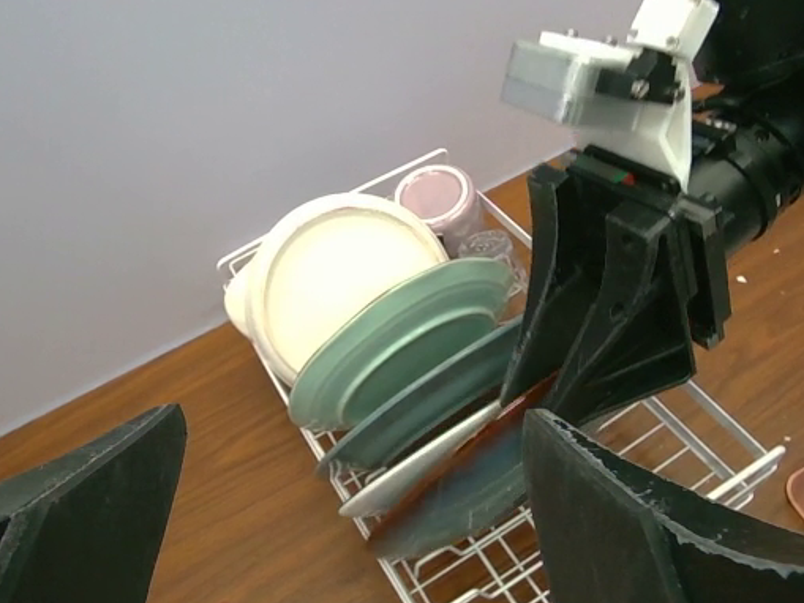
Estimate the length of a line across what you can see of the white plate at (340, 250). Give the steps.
True size: about 17.0 cm
Edges: (248, 332), (403, 207)
Apparent size = sqrt((403 - 248)^2 + (332 - 207)^2) = 199 px
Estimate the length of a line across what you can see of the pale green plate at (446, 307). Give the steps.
True size: about 18.3 cm
Edges: (291, 415), (504, 265)
Apparent size = sqrt((504 - 291)^2 + (415 - 265)^2) = 261 px
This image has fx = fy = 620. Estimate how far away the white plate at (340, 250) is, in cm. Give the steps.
Depth = focal length * true size / apparent size = 620 * 17.0 / 199 = 53.0 cm
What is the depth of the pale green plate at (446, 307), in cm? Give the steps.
Depth = focal length * true size / apparent size = 620 * 18.3 / 261 = 43.5 cm
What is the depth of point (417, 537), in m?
0.331
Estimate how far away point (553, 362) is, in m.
0.309
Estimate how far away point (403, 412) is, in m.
0.350
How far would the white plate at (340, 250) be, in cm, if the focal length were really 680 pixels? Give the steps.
Depth = focal length * true size / apparent size = 680 * 17.0 / 199 = 58.1 cm
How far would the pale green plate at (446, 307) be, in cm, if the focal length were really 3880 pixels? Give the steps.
Depth = focal length * true size / apparent size = 3880 * 18.3 / 261 = 272.0 cm
